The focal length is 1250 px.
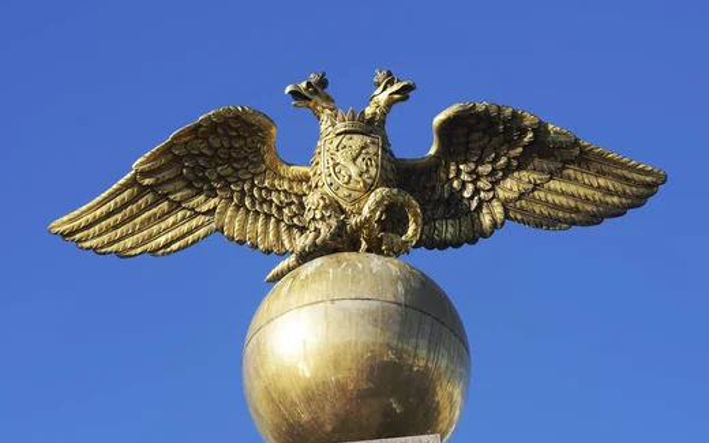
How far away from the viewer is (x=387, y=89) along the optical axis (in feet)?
37.3

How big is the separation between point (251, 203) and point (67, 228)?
167 cm

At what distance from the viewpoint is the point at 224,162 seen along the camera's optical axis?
38.1ft

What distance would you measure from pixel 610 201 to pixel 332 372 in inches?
160

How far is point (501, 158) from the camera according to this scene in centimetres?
1159

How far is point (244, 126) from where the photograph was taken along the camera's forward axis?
37.7ft

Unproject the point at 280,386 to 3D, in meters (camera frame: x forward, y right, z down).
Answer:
(8.63, -0.51, 1.14)

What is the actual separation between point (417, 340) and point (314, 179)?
8.67 feet

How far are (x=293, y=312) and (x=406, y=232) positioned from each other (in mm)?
2010

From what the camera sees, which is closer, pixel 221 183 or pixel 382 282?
pixel 382 282

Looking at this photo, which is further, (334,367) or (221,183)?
(221,183)

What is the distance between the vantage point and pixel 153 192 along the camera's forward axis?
1153cm

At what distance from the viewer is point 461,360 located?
9.01 metres

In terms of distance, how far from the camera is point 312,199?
1045cm

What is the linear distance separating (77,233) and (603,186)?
4.82 m

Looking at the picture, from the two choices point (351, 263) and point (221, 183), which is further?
point (221, 183)

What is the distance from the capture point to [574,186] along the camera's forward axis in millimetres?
11565

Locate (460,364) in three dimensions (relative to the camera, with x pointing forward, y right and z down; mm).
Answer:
(8978, 758, 1027)

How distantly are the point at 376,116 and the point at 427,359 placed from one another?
317cm

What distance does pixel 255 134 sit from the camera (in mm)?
11560

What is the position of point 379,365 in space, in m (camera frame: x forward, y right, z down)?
(8.47, 0.17, 0.98)
